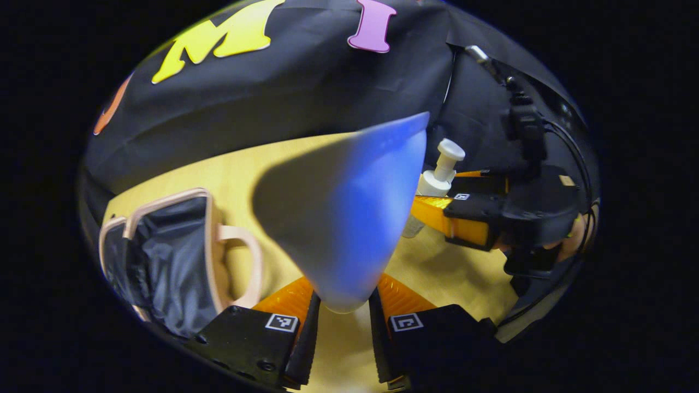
Between the spot at (234,274) and the spot at (240,143), the one lying at greater depth is the spot at (240,143).
Measured point to point, the spot at (226,184) and the spot at (466,128) are 83.5 centimetres apart.
The camera depth at the pump bottle at (437,179) is 20.6 centimetres.
Between the spot at (226,184) and the spot at (466,128), the one lying at greater depth is the spot at (466,128).
Of the two, the spot at (305,135) and the spot at (491,148), the farther is the spot at (491,148).
Looking through the camera, the spot at (339,85) is about 39.9 centimetres away.
